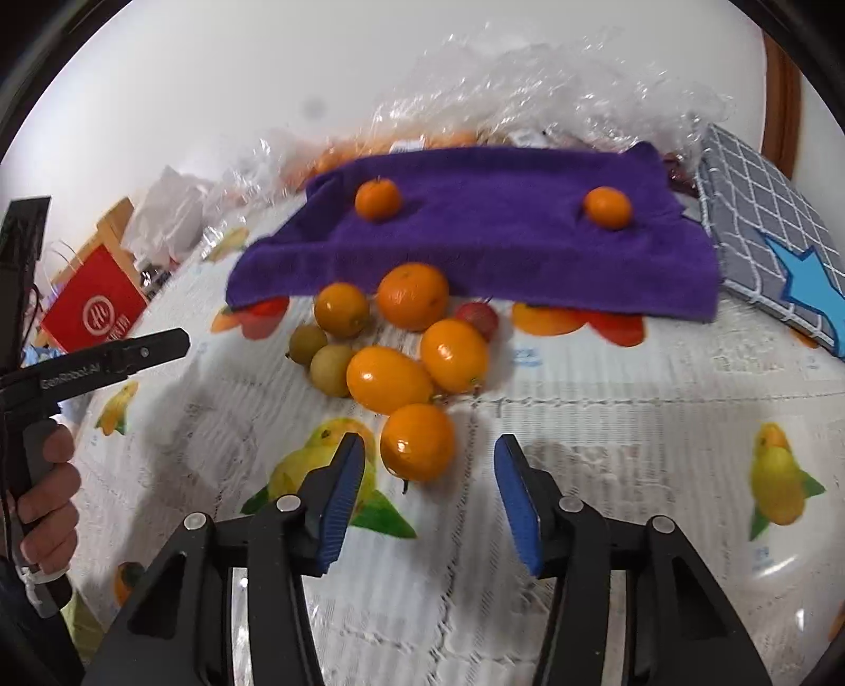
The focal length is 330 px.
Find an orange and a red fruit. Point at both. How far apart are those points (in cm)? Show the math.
Orange: at (412, 298), depth ≈ 17.3 cm
Red fruit: at (479, 315), depth ≈ 16.6 cm
Offset in the image plane ≈ 3.7 cm
Depth offset = 17.3 - 16.6 = 0.7 cm
Total distance = √(offset in the image plane² + depth offset²) = √(3.7² + 0.7²) = 3.8 cm
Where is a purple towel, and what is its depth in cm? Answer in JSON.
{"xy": [497, 218], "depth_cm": 25.1}
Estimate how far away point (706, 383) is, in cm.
13.3
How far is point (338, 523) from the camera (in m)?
0.079
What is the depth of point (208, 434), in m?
0.168
